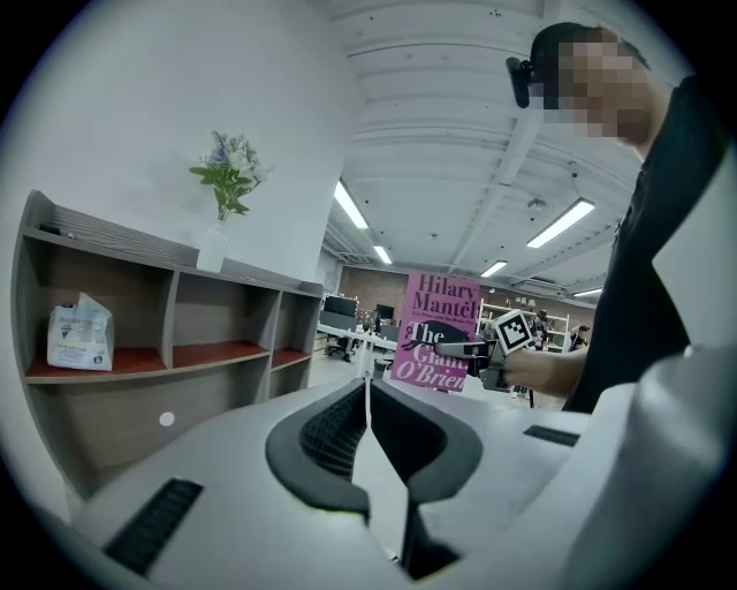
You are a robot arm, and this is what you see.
[request] Taking depth into account, what's the distance between the point at [334, 271] and the point at [500, 273], in m? Round it.
[reply] 4.4 m
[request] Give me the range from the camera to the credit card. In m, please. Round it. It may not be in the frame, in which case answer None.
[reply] None
[request] Estimate the true distance between the point at [354, 367] and the point at [527, 246]. In m, please. Round it.
[reply] 3.8 m
